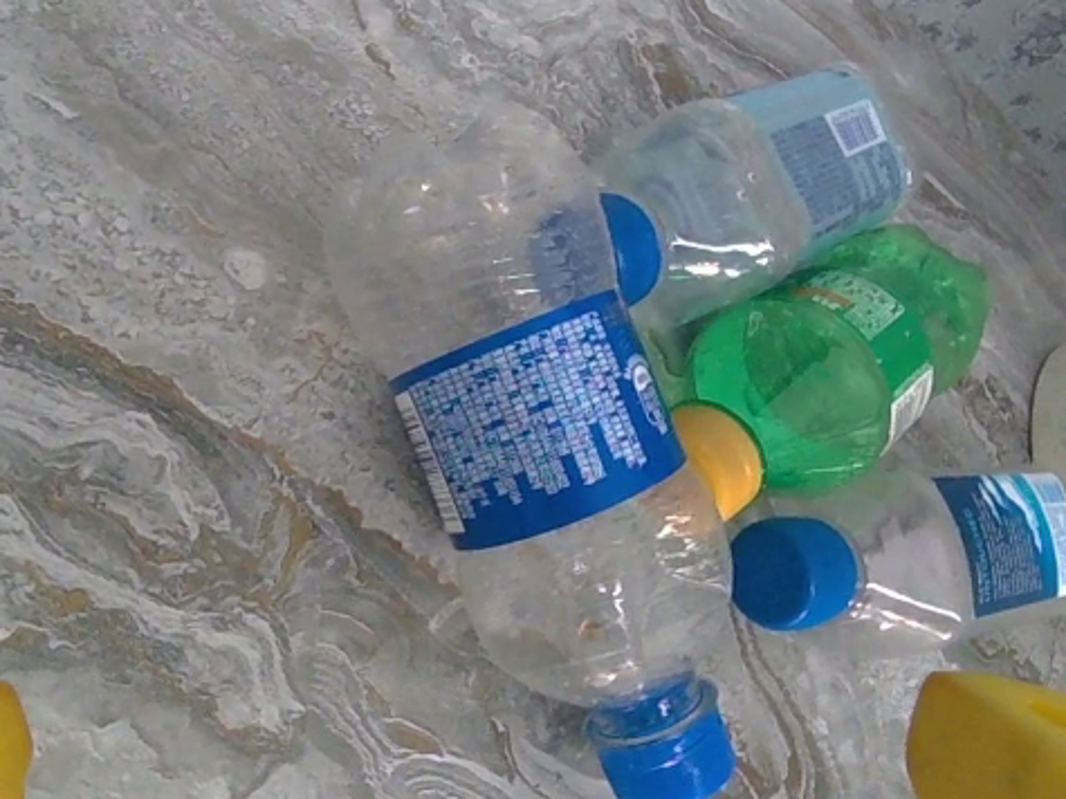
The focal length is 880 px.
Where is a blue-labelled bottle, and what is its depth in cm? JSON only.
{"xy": [467, 254], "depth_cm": 17.9}
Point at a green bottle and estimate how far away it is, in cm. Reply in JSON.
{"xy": [831, 362], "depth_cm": 23.7}
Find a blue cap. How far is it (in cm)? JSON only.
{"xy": [795, 568], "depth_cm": 23.1}
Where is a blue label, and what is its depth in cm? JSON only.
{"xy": [537, 427], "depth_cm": 17.6}
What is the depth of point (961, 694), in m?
0.084
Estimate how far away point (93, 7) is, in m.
0.204
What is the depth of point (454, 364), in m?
0.180
